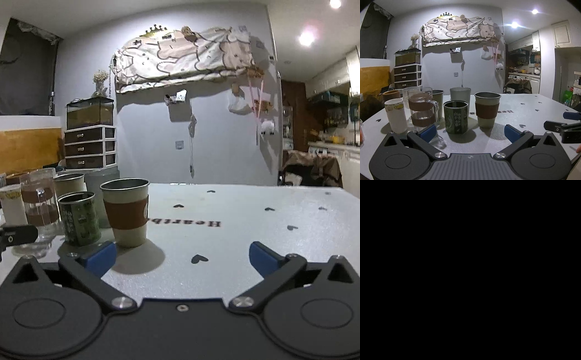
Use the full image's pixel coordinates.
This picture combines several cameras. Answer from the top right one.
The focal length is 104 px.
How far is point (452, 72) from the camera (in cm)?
130.3
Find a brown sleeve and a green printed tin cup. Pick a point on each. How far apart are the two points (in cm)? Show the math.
Brown sleeve: at (487, 109), depth ≈ 30.3 cm
Green printed tin cup: at (456, 116), depth ≈ 28.0 cm
Offset in the image plane ≈ 9.2 cm
Depth offset = 30.3 - 28.0 = 2.3 cm
Distance = √(offset in the image plane² + depth offset²) = √(9.2² + 2.3²) = 9.5 cm
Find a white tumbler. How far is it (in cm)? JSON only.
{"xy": [396, 115], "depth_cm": 24.3}
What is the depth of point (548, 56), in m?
1.46
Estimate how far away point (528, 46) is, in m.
2.13
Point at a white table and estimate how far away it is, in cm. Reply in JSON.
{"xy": [525, 111], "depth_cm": 46.1}
